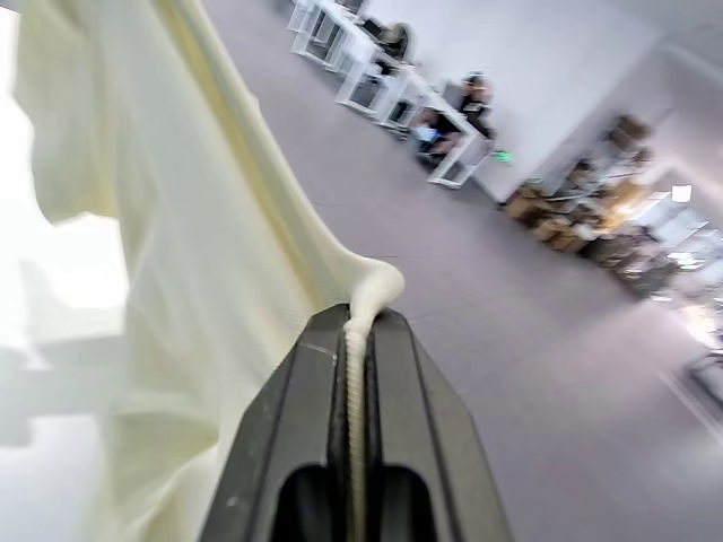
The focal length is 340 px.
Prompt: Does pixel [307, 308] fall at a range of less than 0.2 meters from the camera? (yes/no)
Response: yes

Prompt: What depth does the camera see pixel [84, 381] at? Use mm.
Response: 285 millimeters

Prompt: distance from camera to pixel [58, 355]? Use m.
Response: 0.287 meters

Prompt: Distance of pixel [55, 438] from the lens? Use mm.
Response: 252 millimeters

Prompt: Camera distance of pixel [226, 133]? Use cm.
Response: 11.0 centimeters

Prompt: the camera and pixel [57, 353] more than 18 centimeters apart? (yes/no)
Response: yes

